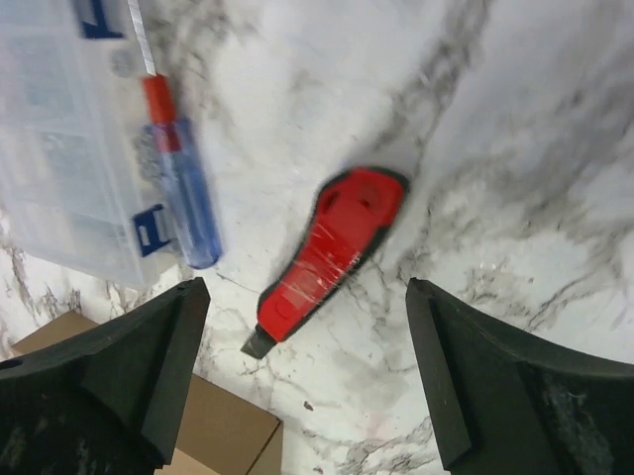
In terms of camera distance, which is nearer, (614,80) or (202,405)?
(614,80)

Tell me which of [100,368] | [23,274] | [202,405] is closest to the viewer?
[100,368]

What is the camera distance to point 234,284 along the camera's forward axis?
0.908 ft

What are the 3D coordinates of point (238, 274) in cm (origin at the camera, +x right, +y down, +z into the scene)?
(-5.7, 2.4, 27.0)

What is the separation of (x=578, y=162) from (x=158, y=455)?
0.181 meters

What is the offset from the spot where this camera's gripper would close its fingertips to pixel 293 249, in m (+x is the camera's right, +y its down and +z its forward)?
(-0.010, -0.014, 0.089)

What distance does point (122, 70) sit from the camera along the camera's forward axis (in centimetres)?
21.7

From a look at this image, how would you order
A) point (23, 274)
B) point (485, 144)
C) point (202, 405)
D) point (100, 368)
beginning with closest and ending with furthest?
1. point (100, 368)
2. point (485, 144)
3. point (202, 405)
4. point (23, 274)

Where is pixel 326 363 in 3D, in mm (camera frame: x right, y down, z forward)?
(4, 86, 270)

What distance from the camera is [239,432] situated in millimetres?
313

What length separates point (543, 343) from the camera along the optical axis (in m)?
0.084

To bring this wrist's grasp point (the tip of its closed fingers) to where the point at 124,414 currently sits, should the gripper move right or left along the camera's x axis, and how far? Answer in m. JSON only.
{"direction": "left", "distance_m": 0.040}

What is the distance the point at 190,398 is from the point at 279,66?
283mm

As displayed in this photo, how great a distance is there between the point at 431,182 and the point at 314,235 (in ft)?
0.207

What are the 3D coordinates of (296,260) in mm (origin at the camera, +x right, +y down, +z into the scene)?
(-13, 11, 214)

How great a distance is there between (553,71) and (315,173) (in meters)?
0.114

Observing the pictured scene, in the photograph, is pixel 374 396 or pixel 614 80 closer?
pixel 614 80

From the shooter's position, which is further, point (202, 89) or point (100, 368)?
point (202, 89)

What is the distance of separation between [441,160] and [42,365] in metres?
0.162

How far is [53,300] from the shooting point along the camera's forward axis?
1.378 feet

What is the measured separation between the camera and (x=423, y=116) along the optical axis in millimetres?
172

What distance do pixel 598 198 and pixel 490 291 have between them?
2.49 inches

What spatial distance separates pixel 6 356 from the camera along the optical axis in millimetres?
576

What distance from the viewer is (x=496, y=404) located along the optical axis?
0.247 ft

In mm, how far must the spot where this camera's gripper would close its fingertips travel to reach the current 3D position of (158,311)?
56

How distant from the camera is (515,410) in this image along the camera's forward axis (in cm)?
6.8

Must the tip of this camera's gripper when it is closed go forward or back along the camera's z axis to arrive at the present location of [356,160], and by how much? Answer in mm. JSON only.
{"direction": "forward", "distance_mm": 46}
